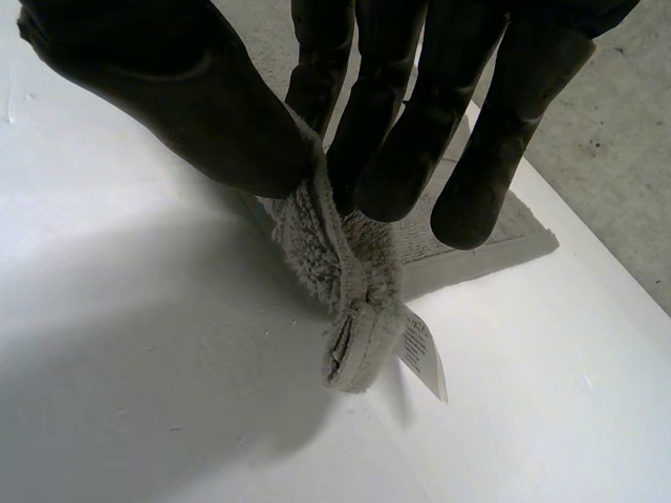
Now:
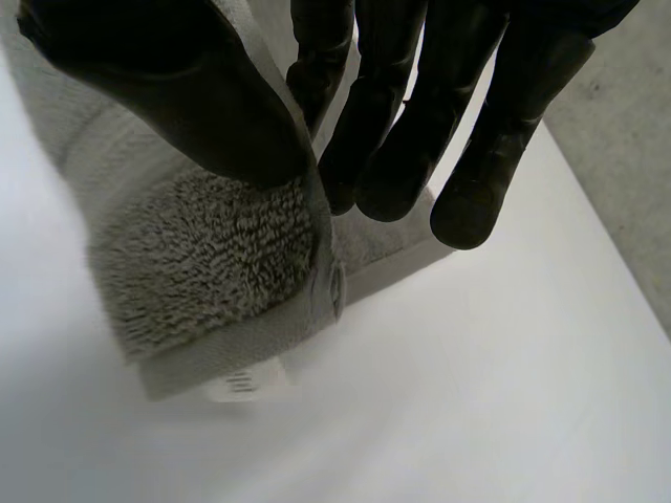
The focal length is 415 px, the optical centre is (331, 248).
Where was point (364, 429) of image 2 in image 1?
out of view
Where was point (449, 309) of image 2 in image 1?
[577, 406]
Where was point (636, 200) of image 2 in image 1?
[666, 251]
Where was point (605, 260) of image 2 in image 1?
[657, 318]
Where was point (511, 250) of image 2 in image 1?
[590, 319]
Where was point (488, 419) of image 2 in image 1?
out of view
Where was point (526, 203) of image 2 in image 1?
[576, 265]
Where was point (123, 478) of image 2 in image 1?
out of view
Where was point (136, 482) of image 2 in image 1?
out of view
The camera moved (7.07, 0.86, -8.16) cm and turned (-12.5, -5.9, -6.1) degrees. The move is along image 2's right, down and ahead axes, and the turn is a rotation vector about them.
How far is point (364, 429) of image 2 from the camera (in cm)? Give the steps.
In image 1: out of view, so can't triangulate
Depth by eye ≈ 24.5 cm
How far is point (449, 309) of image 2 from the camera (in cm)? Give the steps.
In image 1: (577, 406)
Lens distortion: small
With the camera's turn undone = (577, 406) rotated by (12.5, 5.9, 6.1) degrees = (606, 343)
Parallax in x = 606 − 449 = 157 px
Pixels from centre = 606 − 331 = 275 px
Depth = (focal length × move right − pixels from centre × move ahead) ÷ parallax = (415 × 7.07 − 275 × (-8.16)) ÷ 157 = (2934.05 − (-2244)) ÷ 157 = 5178.05 ÷ 157 = 33.0 cm
